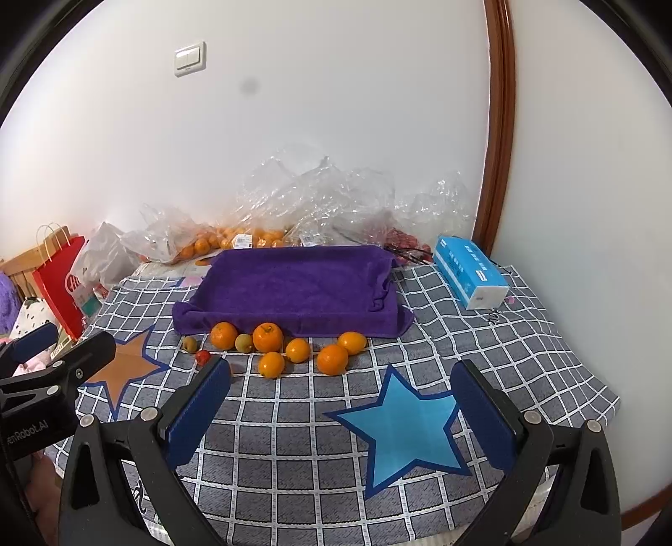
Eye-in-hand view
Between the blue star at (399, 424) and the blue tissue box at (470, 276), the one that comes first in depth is the blue star.
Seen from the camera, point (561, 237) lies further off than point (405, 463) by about 172 millimeters.
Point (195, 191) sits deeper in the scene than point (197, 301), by 196 millimeters.
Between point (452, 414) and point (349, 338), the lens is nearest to point (452, 414).
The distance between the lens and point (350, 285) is 461 millimeters.
